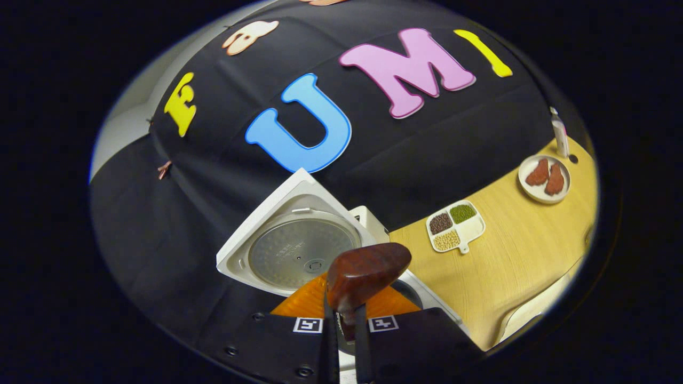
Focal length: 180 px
measured depth of the surface at (469, 164) - 448 mm
nearer to lens (the surface at (458, 281) / the surface at (252, 106)) - the surface at (458, 281)
farther of the surface at (469, 148) and the surface at (375, 306) - the surface at (469, 148)
the surface at (396, 90) z distance from camera - 372 mm
camera depth of the surface at (408, 109) - 398 mm
